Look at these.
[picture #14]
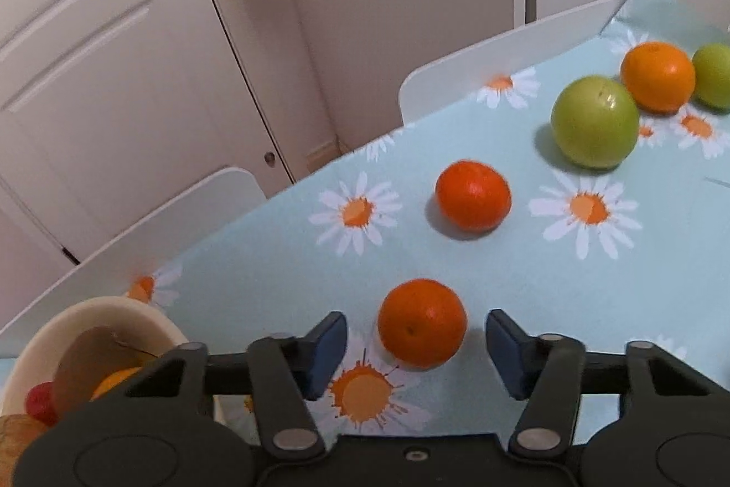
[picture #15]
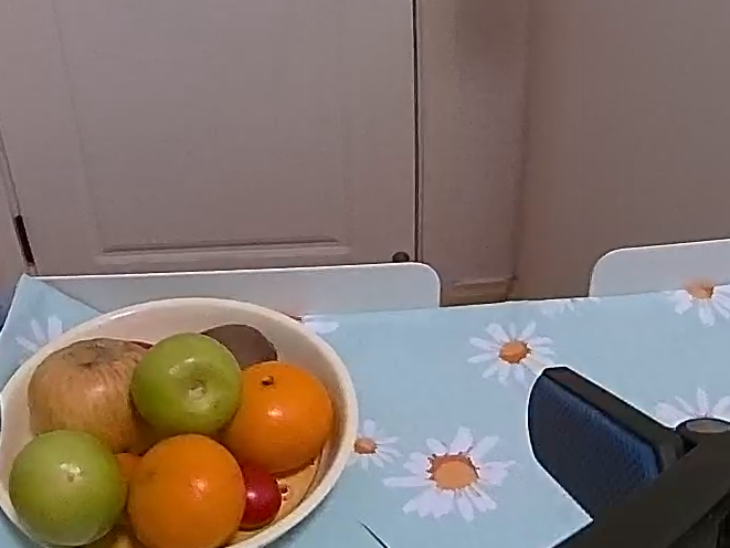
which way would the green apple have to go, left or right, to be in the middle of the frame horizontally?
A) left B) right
B)
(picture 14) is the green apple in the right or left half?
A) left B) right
B)
